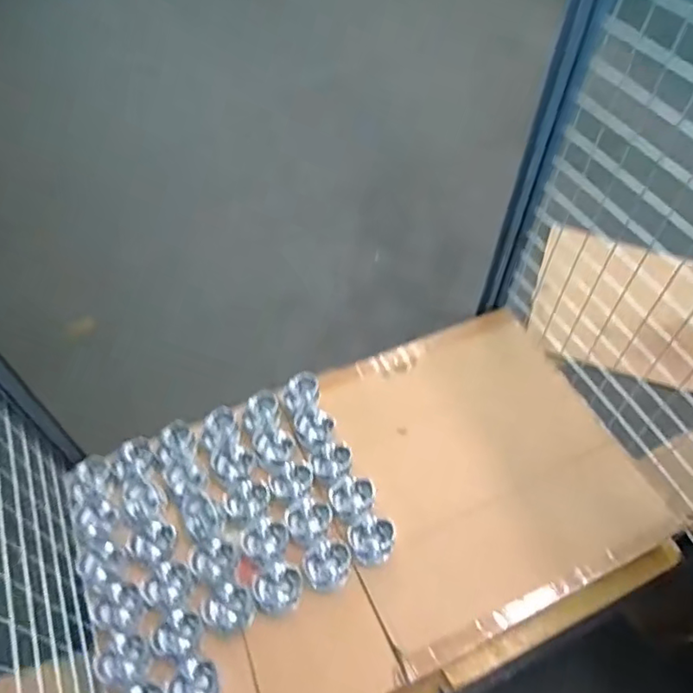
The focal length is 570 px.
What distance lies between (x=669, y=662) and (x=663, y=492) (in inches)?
14.66

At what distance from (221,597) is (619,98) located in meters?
1.01

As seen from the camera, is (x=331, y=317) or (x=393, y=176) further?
(x=393, y=176)

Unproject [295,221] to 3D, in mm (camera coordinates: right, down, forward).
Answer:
(-184, -448, 2054)

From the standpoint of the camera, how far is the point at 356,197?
210.3 cm

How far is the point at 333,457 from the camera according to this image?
1088mm

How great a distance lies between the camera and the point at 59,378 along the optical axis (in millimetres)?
1731

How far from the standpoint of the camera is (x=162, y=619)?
93.3 centimetres

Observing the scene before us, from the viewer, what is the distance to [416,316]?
1.94 meters

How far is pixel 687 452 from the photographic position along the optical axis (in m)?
0.98

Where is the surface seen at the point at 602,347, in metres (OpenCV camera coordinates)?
(0.490, 0.002, 1.096)

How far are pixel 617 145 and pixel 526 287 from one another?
0.42m

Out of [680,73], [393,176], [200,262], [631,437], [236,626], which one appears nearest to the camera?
[680,73]

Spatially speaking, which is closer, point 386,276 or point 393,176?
point 386,276

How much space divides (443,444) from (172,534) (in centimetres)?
52.5

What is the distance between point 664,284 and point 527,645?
651mm

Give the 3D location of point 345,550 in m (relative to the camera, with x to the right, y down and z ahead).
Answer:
(-0.002, 0.354, 0.991)

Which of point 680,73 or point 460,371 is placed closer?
point 680,73

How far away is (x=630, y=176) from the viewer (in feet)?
2.95

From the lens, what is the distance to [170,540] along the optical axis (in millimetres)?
1009

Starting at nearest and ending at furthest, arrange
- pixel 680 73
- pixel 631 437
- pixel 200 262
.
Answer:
1. pixel 680 73
2. pixel 631 437
3. pixel 200 262

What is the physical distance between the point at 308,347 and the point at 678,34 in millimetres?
1419

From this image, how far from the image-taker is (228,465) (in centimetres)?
109.0
